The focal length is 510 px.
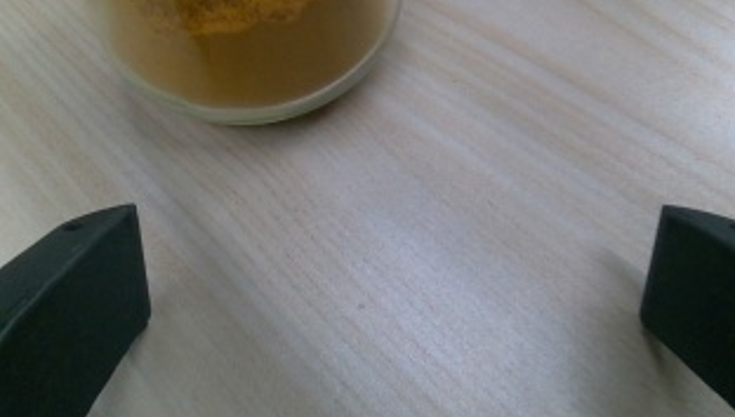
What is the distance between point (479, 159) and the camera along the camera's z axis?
0.504ft

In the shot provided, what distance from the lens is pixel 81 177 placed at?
0.15 m

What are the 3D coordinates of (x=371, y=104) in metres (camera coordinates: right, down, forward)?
(0.001, -0.033, 0.161)

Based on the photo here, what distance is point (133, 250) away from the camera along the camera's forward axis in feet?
0.30

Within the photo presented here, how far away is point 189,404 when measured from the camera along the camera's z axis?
12.3cm

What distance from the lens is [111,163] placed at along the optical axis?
0.15 metres

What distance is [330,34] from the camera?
0.440ft

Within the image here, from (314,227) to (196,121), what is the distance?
0.173 ft

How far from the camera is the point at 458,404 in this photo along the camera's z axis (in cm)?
12.5

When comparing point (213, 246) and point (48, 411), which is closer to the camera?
point (48, 411)

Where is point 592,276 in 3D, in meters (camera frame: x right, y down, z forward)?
(0.060, 0.018, 0.139)

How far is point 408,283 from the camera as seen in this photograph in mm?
137

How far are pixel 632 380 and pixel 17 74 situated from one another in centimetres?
20.5

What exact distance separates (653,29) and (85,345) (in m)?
0.19

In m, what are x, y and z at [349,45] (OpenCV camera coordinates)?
(-0.005, -0.046, 0.142)

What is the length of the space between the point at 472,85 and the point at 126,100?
112 mm

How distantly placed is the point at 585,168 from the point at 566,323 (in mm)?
47

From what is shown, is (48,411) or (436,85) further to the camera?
(436,85)

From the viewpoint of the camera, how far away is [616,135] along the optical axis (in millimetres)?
158

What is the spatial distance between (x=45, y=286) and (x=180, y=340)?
66mm

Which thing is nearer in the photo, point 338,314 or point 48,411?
point 48,411
